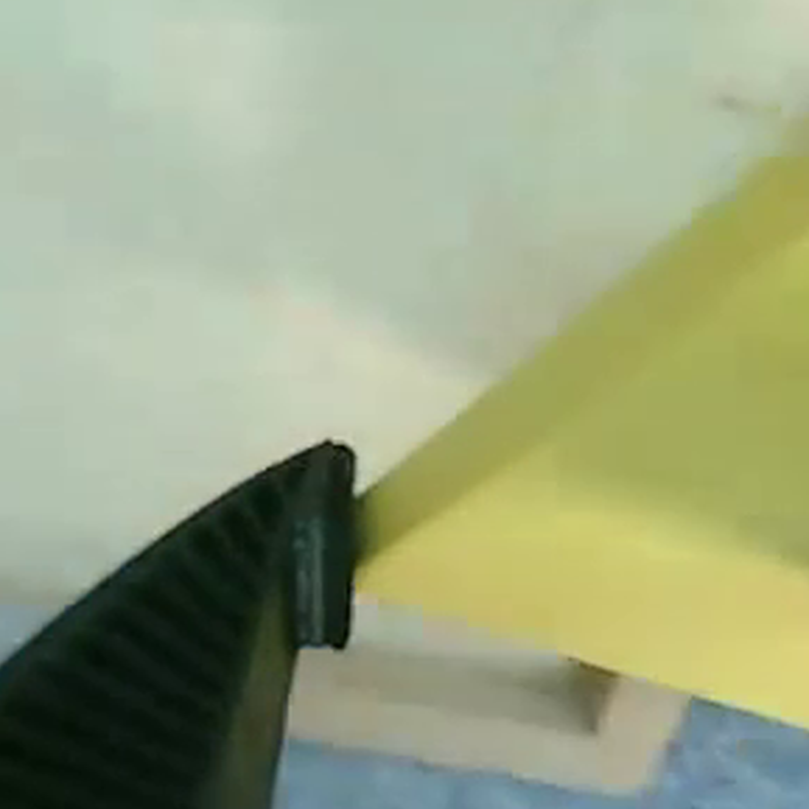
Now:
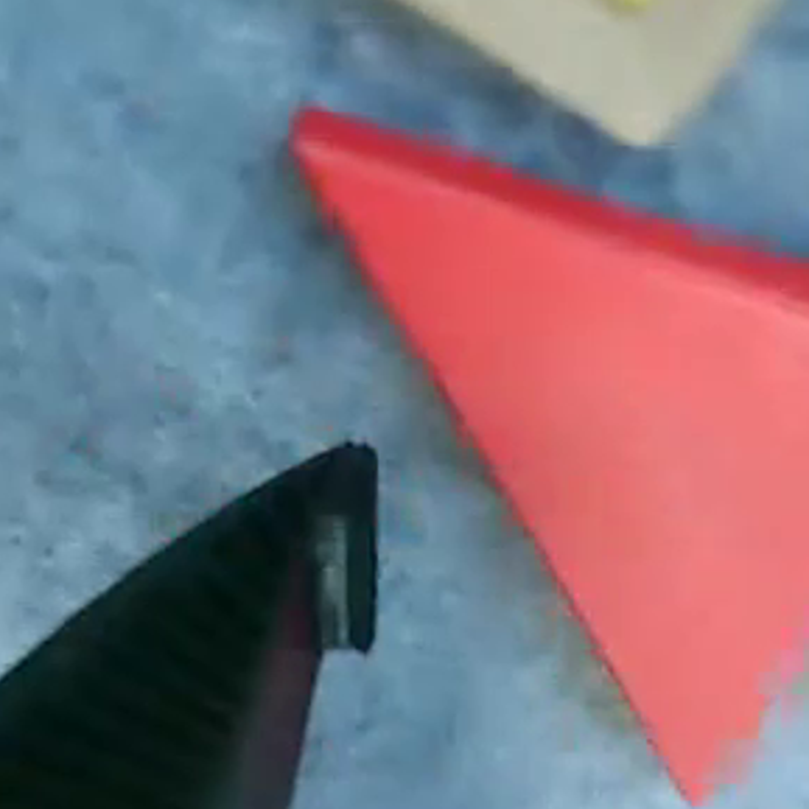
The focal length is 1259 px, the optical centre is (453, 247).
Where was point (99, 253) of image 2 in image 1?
out of view
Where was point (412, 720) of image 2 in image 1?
out of view
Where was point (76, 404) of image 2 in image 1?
out of view
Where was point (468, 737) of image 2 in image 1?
out of view
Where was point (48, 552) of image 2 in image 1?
out of view
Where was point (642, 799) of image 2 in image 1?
out of view
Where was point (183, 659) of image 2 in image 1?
on the gripper
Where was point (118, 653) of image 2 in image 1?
on the gripper
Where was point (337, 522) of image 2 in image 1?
on the gripper
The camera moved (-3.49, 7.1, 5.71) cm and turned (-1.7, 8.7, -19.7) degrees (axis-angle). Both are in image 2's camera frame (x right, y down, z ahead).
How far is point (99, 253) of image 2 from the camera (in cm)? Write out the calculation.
Match in image 1: out of view, so can't triangulate
Depth ≈ 12.2 cm
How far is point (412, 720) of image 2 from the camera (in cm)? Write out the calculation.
Match in image 1: out of view, so can't triangulate
Depth ≈ 15.4 cm
